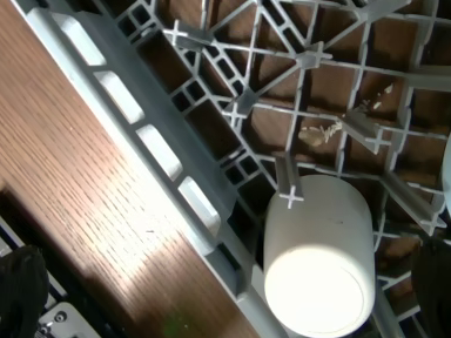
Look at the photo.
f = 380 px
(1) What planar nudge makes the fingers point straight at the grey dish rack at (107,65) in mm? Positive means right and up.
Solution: (-71, +5)
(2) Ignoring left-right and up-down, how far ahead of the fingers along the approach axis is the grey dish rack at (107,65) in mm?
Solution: 157
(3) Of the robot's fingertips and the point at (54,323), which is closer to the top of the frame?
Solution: the robot's fingertips
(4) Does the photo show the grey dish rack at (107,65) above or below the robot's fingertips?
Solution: above
